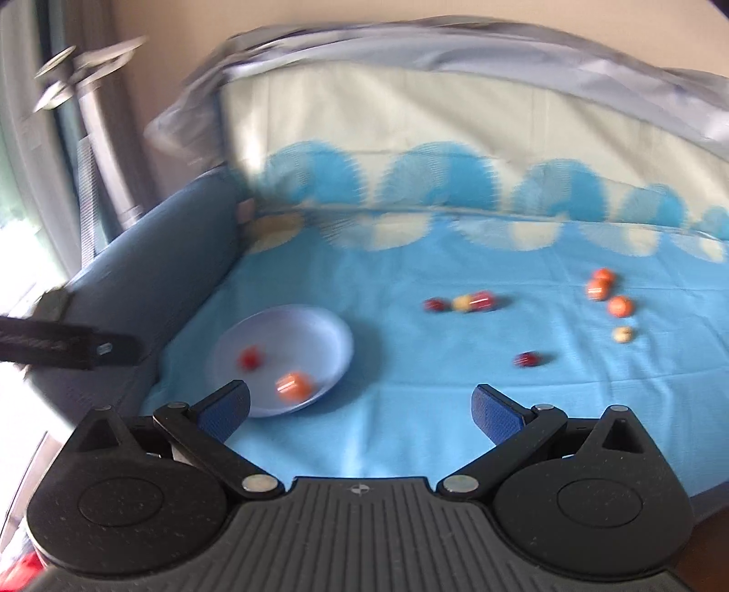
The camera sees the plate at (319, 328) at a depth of 50.2 centimeters.
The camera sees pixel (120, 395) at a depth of 36.2 centimeters.
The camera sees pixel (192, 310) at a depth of 56.0 centimeters.
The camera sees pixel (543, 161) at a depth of 63.8 centimeters.
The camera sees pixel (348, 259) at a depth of 66.7 centimeters.
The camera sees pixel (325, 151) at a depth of 70.1 centimeters.
